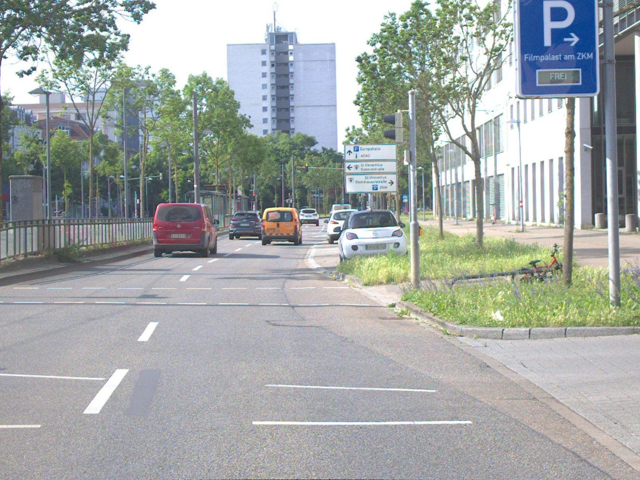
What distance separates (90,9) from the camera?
3738cm

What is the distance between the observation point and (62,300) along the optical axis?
23.7 m

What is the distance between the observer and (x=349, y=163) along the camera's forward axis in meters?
71.7

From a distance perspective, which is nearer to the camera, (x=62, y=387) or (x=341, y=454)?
(x=341, y=454)

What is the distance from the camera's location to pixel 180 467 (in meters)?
8.19

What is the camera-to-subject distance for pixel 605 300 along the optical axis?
1891cm

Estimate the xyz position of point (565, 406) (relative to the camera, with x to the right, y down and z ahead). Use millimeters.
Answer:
(1988, 1337, 11147)

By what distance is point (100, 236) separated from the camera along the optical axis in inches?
1698

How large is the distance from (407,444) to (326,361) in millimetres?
5369

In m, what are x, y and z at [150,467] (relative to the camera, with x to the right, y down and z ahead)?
(-1.02, 1.36, 8.23)

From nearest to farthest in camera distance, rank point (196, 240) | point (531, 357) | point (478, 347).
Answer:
point (531, 357) → point (478, 347) → point (196, 240)

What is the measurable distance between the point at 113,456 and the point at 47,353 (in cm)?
666

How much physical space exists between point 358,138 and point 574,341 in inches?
2272

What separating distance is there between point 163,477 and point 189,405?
2959 millimetres

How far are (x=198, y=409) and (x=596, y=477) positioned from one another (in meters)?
3.79

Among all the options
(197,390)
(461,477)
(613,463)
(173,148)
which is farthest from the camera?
(173,148)

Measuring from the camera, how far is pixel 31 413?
10.5 m

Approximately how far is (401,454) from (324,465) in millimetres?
626

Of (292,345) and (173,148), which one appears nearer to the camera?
(292,345)

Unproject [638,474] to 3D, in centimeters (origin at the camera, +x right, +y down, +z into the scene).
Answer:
(189, 138, 818)

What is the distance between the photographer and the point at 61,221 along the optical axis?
37.3 meters

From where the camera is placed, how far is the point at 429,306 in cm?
2098

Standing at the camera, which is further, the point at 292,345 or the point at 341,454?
the point at 292,345
